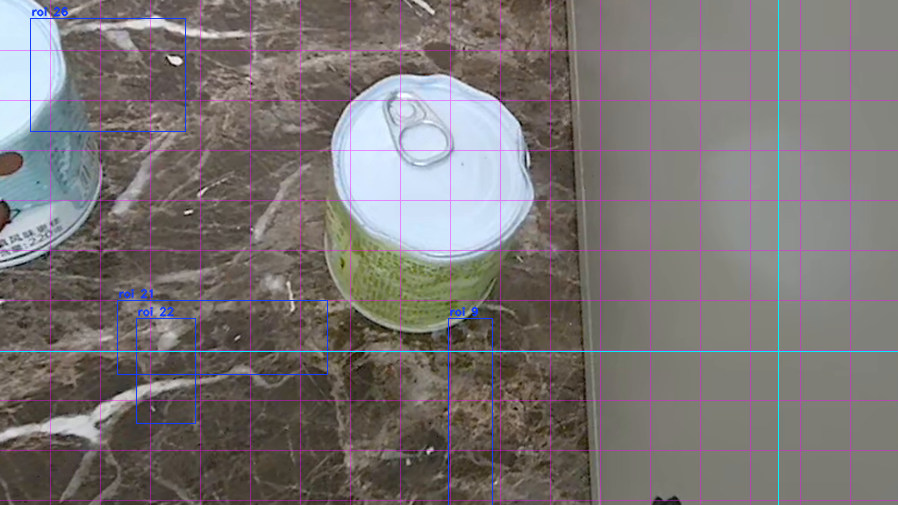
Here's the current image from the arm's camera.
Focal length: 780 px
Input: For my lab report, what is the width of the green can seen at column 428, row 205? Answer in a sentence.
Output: The breadth of the green can seen at column 428, row 205 is about 7.3 centimetres.
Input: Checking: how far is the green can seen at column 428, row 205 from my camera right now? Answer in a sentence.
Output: From the lens, the green can seen at column 428, row 205 is about 27.6 centimetres away.
